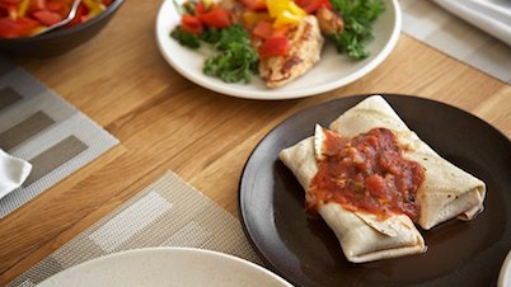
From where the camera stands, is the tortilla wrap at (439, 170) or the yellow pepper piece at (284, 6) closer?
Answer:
tortilla wrap
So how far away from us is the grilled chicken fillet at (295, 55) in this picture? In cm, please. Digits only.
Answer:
114.3
